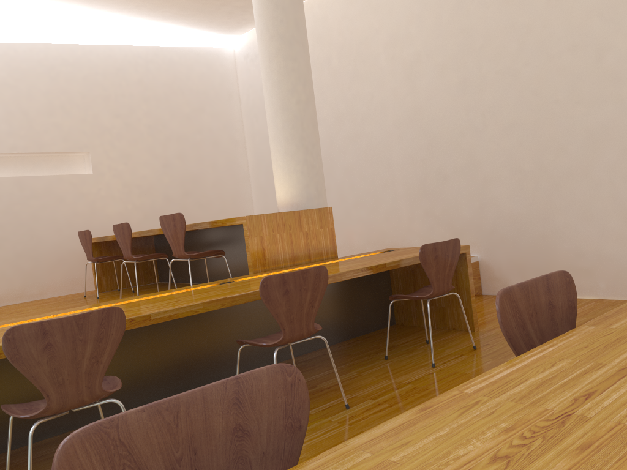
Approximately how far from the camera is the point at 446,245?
10.4ft

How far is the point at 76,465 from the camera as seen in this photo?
0.66 metres

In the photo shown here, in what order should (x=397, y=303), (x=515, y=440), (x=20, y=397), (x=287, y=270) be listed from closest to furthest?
(x=515, y=440), (x=20, y=397), (x=287, y=270), (x=397, y=303)

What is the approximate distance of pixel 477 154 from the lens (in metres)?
5.04

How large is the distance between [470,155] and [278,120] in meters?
1.89

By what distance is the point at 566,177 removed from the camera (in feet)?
14.6

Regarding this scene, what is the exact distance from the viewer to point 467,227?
5212mm

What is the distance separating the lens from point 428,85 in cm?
537

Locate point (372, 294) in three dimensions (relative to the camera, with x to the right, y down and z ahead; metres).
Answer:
(0.45, 0.46, 4.16)

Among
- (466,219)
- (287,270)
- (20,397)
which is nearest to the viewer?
(20,397)

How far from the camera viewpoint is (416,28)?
541 cm

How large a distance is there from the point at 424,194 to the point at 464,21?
168 centimetres

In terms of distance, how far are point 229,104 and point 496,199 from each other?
14.1 ft

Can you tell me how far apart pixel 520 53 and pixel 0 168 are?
5510 mm

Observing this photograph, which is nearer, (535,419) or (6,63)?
(535,419)

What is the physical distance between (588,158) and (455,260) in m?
1.84

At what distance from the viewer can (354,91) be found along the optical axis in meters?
6.15

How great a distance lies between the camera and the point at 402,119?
18.6 feet

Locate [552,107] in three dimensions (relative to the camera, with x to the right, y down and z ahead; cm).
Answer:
(197, -105, 447)

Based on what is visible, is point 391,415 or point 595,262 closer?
point 391,415

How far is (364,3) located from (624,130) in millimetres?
3075

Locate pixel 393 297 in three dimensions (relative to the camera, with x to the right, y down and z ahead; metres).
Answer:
(0.49, 0.38, 3.32)

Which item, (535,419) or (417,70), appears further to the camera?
(417,70)
